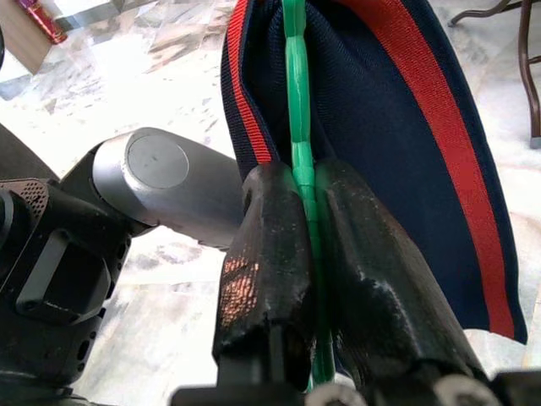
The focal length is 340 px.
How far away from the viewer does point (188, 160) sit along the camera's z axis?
0.915ft

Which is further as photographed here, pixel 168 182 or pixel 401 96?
pixel 168 182

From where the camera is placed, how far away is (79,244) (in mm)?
221

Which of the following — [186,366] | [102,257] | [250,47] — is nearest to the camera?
[250,47]

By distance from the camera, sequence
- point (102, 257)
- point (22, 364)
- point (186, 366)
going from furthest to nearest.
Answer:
1. point (186, 366)
2. point (102, 257)
3. point (22, 364)

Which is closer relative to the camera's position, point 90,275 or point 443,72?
point 443,72

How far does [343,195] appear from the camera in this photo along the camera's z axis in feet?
0.23

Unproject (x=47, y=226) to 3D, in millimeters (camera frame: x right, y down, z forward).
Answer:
(-137, 16, 207)

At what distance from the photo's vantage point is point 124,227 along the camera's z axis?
0.27m

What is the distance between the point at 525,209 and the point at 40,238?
99.1 centimetres

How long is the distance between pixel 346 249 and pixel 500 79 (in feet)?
3.95

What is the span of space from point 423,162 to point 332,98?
0.04 meters

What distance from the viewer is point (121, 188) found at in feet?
0.86

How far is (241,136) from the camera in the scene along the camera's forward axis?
10.6 cm

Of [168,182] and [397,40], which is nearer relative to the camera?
[397,40]

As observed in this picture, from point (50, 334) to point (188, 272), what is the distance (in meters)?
0.78

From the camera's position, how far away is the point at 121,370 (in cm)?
89.8

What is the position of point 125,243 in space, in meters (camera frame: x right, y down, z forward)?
(-0.116, 0.035, 0.270)

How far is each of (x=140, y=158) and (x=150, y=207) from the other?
3.9cm

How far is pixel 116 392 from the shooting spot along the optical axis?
2.871ft

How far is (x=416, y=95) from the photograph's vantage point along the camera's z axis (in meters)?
0.11

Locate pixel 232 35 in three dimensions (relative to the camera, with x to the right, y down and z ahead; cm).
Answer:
(-1.1, -4.8, 9.9)

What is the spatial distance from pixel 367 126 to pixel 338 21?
0.03 meters
